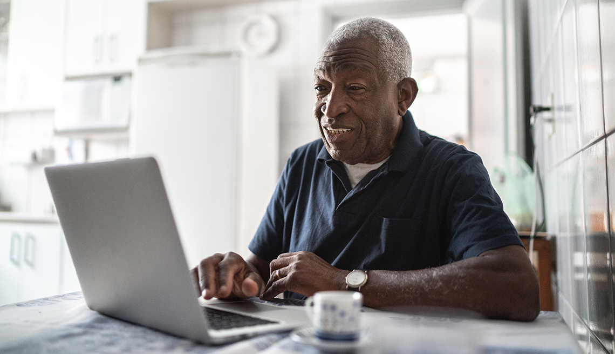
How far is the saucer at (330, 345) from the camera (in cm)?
56.5
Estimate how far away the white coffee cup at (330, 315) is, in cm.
56.4
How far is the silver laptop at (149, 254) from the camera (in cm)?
66.8
